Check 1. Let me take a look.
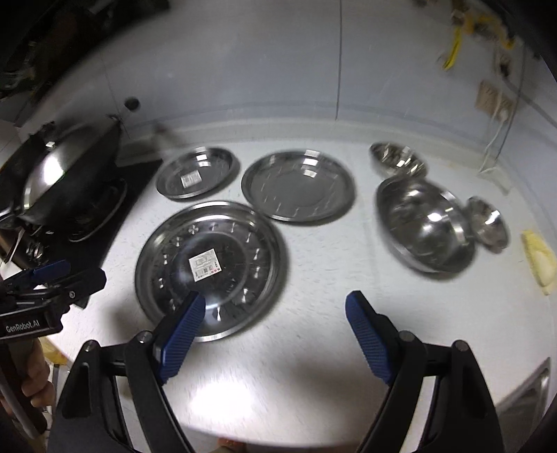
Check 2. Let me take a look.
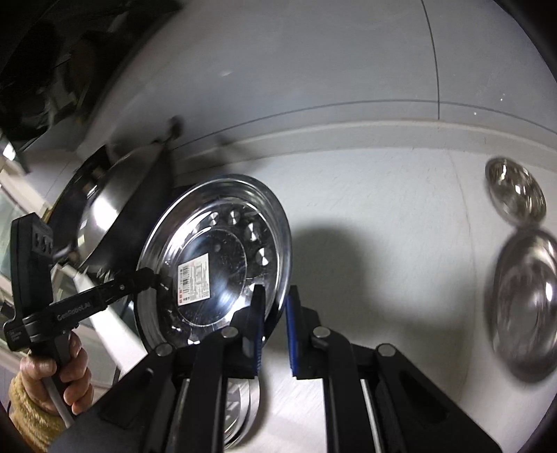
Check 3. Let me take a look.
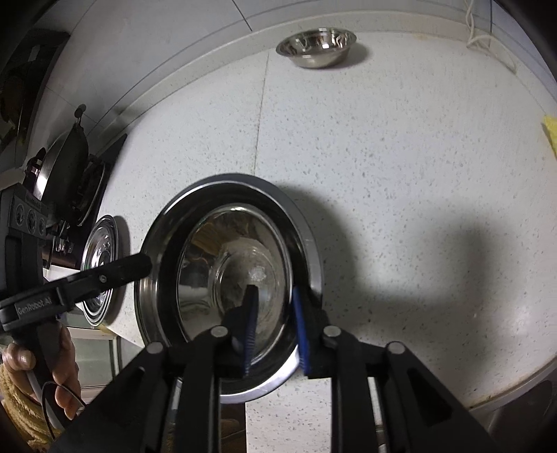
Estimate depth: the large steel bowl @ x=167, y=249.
18.3 cm
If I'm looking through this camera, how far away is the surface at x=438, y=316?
12.1 cm
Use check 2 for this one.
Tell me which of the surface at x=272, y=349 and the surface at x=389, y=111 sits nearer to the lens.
the surface at x=272, y=349
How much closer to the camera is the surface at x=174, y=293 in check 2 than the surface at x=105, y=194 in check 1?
20.7 cm
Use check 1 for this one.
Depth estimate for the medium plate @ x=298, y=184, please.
35.8 cm
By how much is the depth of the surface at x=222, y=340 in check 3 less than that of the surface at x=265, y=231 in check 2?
7.3 cm
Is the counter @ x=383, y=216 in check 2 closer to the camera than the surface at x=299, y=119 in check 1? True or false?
true
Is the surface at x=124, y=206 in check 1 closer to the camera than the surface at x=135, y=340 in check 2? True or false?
false
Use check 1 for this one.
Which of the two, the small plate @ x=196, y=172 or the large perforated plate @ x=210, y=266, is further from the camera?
the small plate
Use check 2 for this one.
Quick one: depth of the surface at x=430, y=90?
21.4 cm
